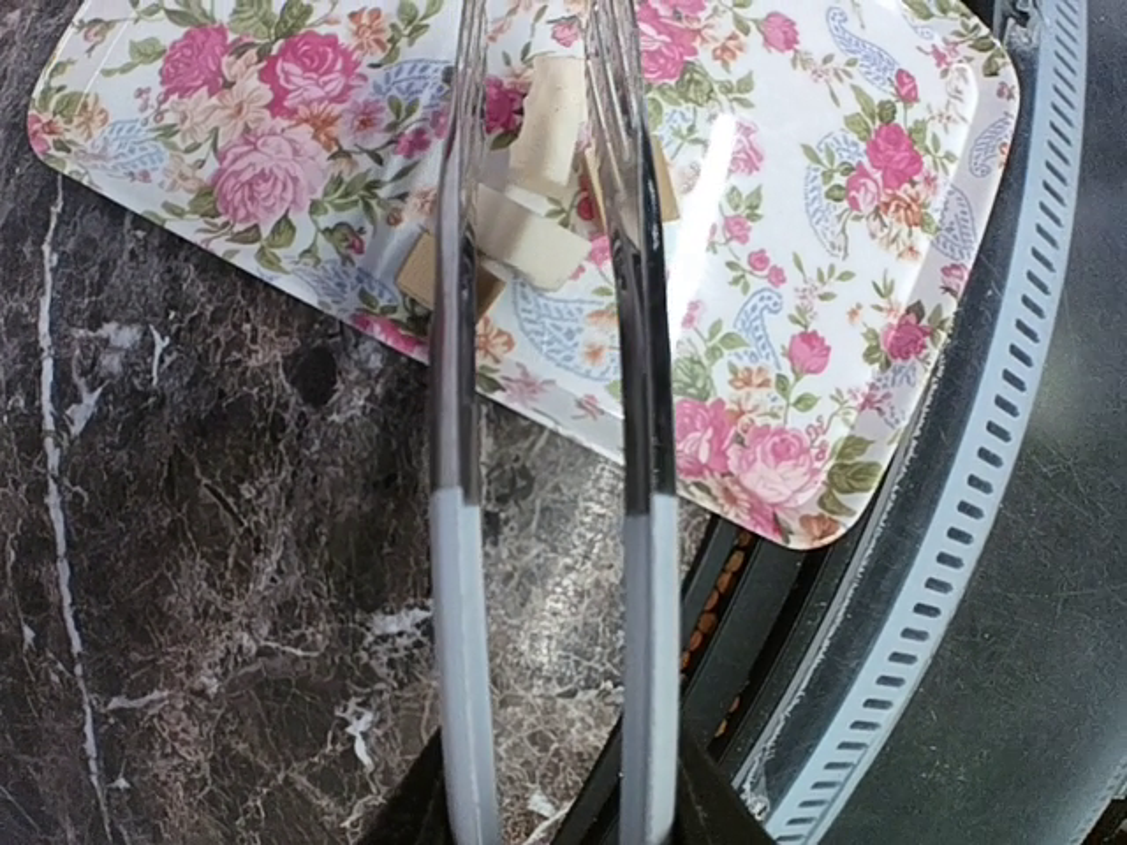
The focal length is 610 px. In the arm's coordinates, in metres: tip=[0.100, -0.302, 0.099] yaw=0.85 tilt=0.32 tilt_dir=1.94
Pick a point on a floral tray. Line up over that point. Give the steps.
Floral tray: at (272, 131)
Spot straight below the gripper: (515, 567)
Error right in the picture ≈ -0.067 m
Error up in the picture ≈ 0.131 m
Picture right, in the arm's axes = (cos(yaw), sin(yaw)) = (cos(0.85), sin(0.85)) = (0.660, 0.751)
Picture up, in the arm's axes = (-sin(yaw), cos(yaw)) = (-0.751, 0.660)
Move = error right * picture right + error up * picture up = -0.067 * (0.660, 0.751) + 0.131 * (-0.751, 0.660) = (-0.143, 0.036) m
Target = tip + move = (0.100, -0.302) + (-0.143, 0.036) = (-0.043, -0.266) m
Length of the move = sqrt((-0.143)^2 + 0.036^2) = 0.147 m
Lined up before the move (within 0.02 m)? 0.147 >= 0.02, so no
